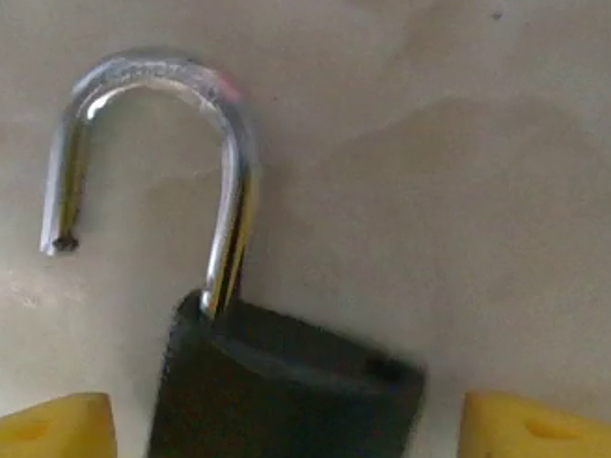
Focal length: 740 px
Nudging the shackle located at (155, 69) so it sits further from the image's vertical centre line means moving it which way, right or left?
left
If I flick the shackle located at (155, 69) sideways toward whichever left-or-right border of the image is closest, does it go left or right?
left
